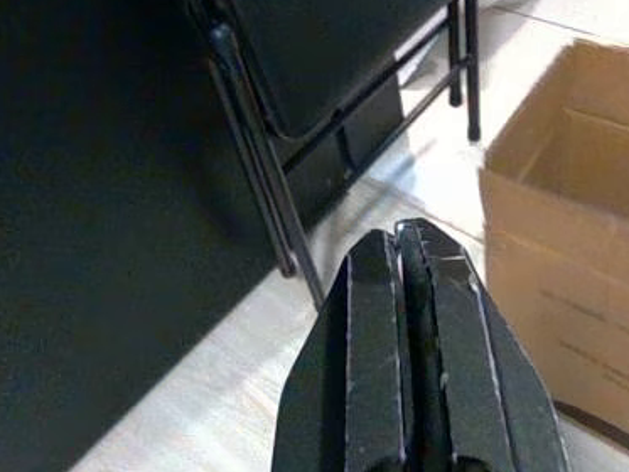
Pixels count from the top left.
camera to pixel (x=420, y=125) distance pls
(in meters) 1.139 meters
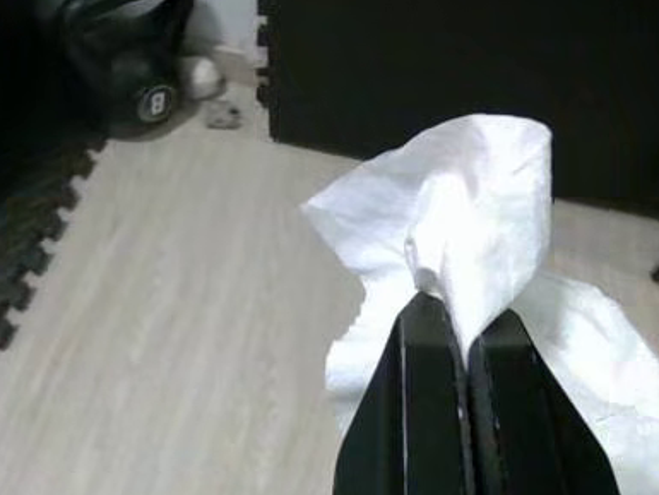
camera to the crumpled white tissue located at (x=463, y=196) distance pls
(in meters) 0.106 meters
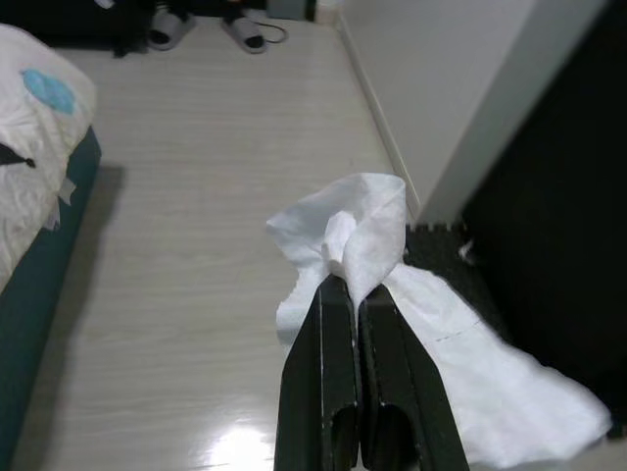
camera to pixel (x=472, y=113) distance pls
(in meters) 0.834 meters
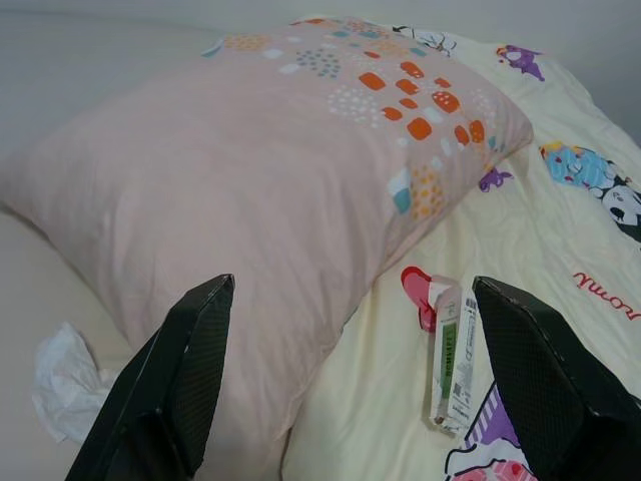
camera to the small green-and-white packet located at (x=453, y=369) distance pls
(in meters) 0.359 meters
